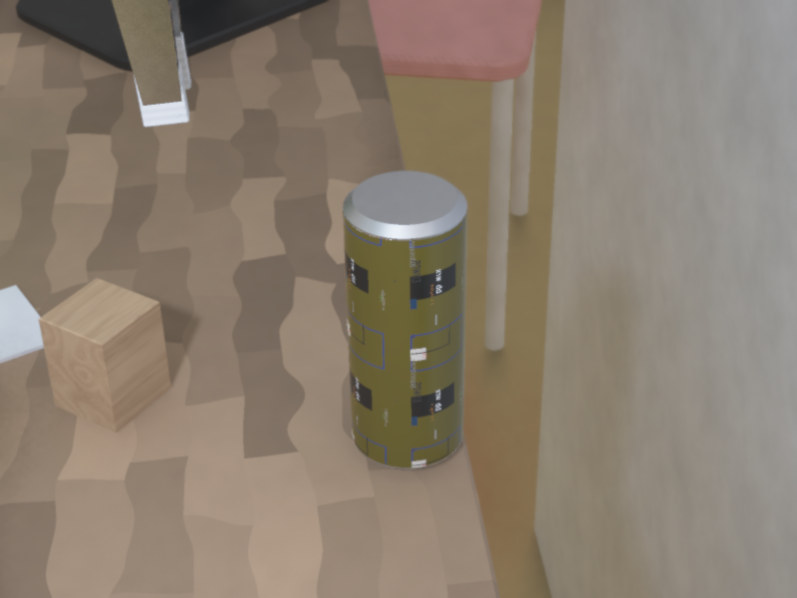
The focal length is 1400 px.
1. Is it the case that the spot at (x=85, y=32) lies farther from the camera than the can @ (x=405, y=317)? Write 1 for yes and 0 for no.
1
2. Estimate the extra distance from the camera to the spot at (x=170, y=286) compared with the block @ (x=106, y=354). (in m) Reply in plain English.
My estimate is 0.129 metres.
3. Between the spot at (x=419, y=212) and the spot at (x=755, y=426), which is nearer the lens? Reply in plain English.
The spot at (x=419, y=212), by the look of it.
